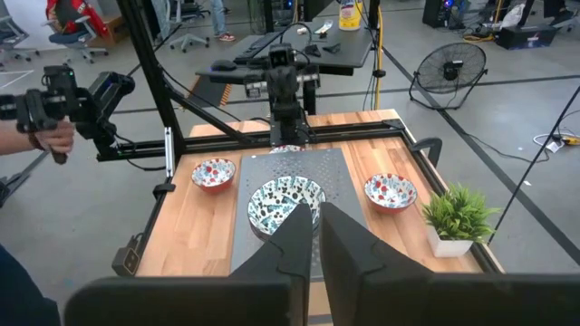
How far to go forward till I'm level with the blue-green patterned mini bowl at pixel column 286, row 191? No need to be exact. 35 cm
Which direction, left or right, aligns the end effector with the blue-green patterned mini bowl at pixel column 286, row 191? left
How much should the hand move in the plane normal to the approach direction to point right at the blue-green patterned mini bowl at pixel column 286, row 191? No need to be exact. left: 1 cm; down: 16 cm
